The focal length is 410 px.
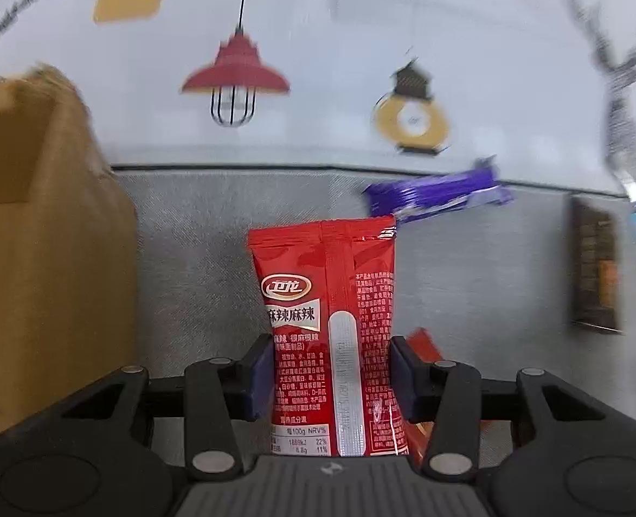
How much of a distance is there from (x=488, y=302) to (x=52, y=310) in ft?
0.814

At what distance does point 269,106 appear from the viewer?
275mm

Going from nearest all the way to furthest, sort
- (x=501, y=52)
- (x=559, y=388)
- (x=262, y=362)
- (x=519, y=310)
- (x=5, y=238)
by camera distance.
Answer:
(x=559, y=388)
(x=262, y=362)
(x=5, y=238)
(x=519, y=310)
(x=501, y=52)

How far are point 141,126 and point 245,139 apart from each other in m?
0.080

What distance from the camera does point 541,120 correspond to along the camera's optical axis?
301mm

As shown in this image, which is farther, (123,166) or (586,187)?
(586,187)

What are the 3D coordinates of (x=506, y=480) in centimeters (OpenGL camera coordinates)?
(2.9, -3.6, -5.2)

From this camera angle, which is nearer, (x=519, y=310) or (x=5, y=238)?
(x=5, y=238)

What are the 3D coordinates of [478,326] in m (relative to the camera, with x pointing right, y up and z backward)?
(0.105, -0.045, -0.248)

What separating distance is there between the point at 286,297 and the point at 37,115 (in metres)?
0.137

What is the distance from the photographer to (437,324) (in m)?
0.246

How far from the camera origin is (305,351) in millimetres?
150

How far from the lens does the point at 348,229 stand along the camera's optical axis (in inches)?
6.59

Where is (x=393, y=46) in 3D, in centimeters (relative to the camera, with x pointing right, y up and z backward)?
(5.7, 16.5, -28.0)

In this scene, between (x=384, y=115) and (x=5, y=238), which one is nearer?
(x=5, y=238)

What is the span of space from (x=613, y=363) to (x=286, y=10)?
1.224 ft

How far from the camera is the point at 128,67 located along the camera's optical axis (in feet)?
0.856

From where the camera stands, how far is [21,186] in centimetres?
19.3

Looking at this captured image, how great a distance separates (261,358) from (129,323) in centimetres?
12.9

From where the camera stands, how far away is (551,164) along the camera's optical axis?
0.301 meters

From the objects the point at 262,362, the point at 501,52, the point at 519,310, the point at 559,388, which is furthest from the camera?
the point at 501,52

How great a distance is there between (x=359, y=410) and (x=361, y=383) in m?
0.010

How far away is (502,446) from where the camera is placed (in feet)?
0.702
